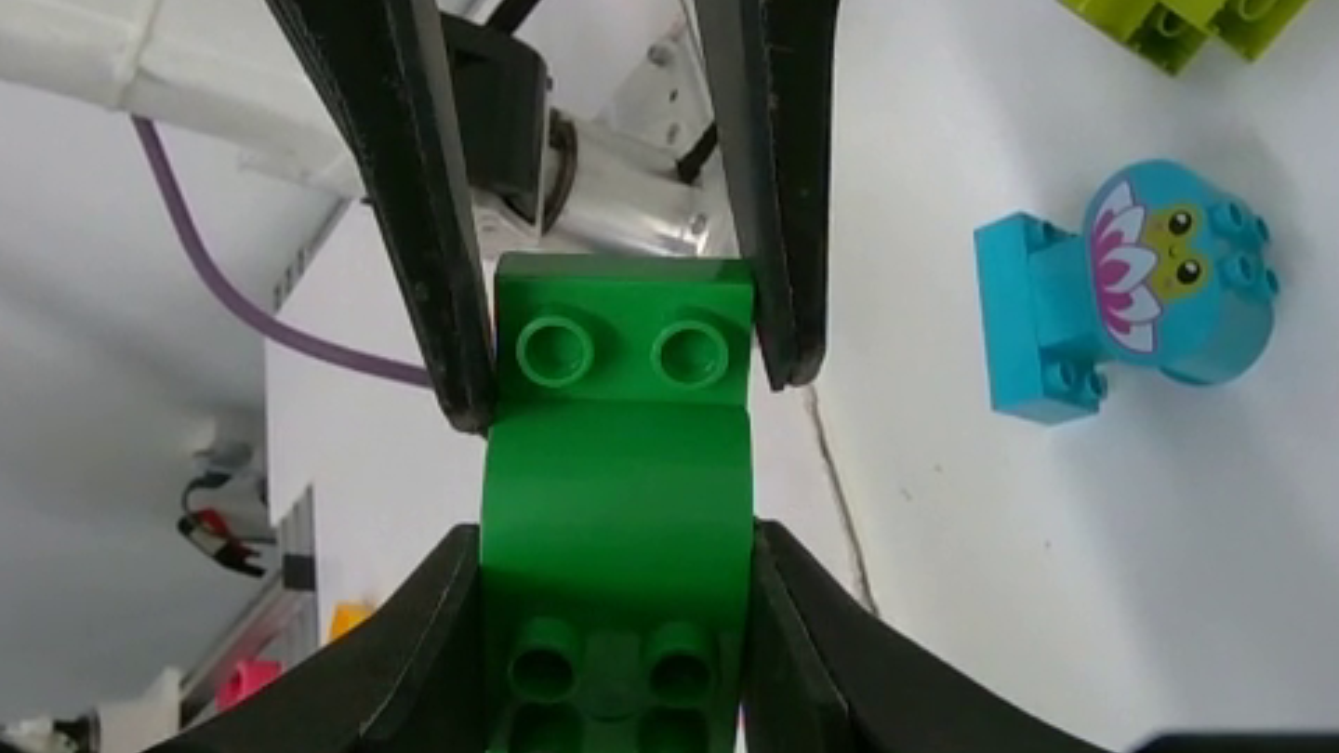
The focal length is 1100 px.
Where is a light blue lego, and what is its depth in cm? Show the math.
Pixel: (1164, 285)
Endpoints: (983, 321), (1265, 252)
Span in pixels = sqrt((1265 - 983)**2 + (321 - 252)**2) = 290 px
Real span ~ 8.3 cm
Distance = focal length * real span / span in pixels = 1100 * 8.3 / 290 = 31.5 cm
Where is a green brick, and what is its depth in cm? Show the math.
Pixel: (620, 447)
Endpoints: (483, 531), (751, 531)
Span in pixels = 751 - 483 = 268 px
Real span ~ 3.1 cm
Distance = focal length * real span / span in pixels = 1100 * 3.1 / 268 = 12.7 cm
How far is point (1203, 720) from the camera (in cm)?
30.8
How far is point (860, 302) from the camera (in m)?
0.447
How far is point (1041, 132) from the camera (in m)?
0.389
